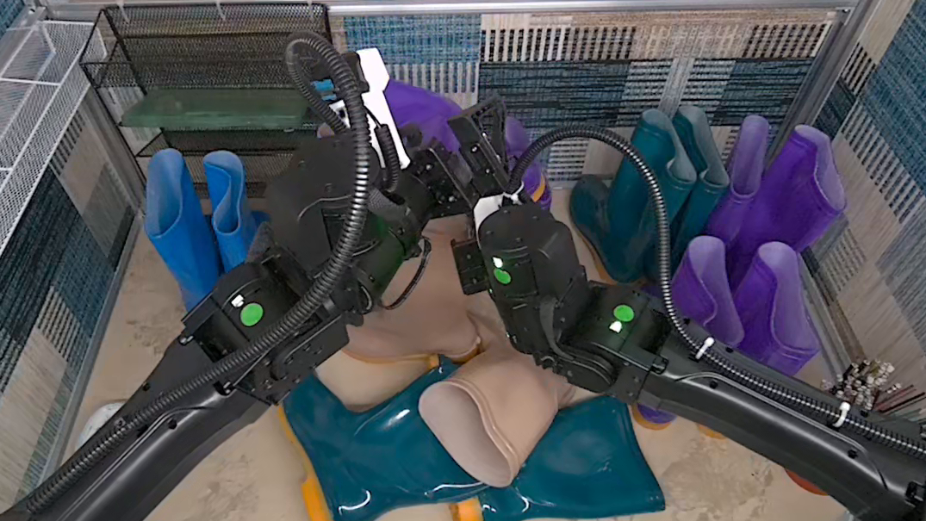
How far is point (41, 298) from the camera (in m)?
0.95
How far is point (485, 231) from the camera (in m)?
0.52
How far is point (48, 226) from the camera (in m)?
0.97
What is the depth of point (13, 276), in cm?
88.8
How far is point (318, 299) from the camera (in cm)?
35.1
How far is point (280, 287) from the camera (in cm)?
44.0
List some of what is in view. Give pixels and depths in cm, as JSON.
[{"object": "green pad on shelf", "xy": [155, 108], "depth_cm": 99.7}]
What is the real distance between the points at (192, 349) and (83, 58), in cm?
64.4
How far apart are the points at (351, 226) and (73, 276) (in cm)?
88.4
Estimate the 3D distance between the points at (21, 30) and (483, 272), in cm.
74.9
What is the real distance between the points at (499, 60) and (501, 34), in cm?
4.8
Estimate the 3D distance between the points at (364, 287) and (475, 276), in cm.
21.9
